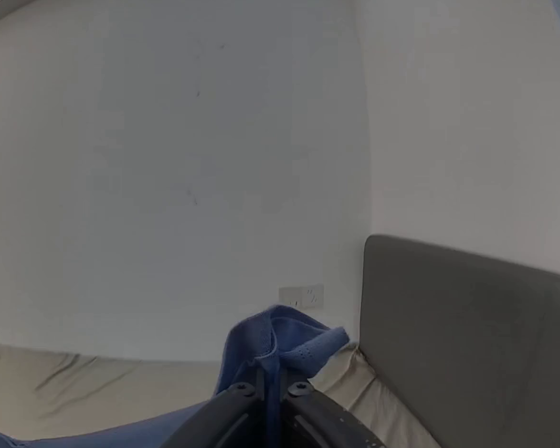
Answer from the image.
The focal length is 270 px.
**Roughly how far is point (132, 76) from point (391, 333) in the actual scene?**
approximately 1.328 m

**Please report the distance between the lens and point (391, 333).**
approximately 0.759 m

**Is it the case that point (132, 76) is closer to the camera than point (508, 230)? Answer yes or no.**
no

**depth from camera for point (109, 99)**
approximately 0.871 m

